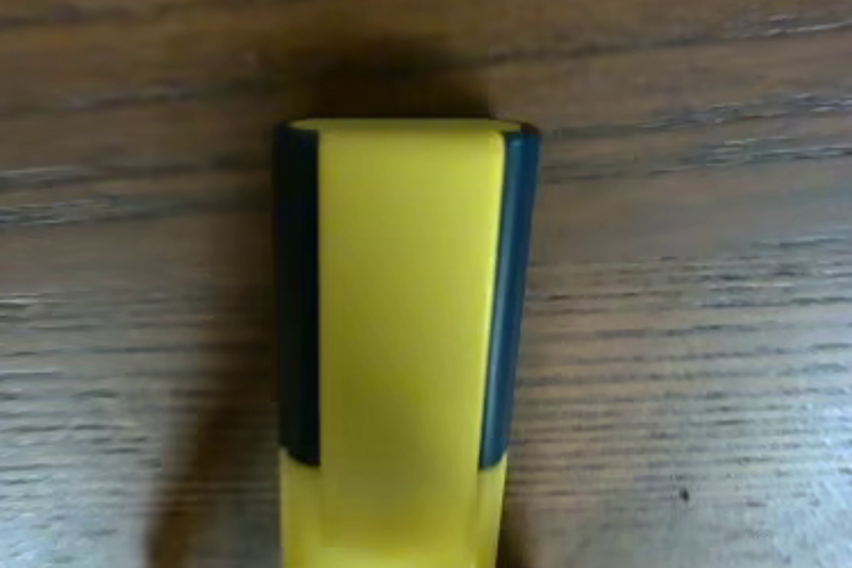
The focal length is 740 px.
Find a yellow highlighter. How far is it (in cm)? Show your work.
Position in the image: (398, 398)
Edges: (282, 450), (505, 450)
Span in pixels = 505 - 282 = 223 px
Actual span: about 2.3 cm
Depth = focal length * actual span / span in pixels = 740 * 2.3 / 223 = 7.6 cm
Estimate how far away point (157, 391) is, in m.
0.088
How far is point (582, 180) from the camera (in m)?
0.076
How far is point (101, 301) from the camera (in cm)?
8.4
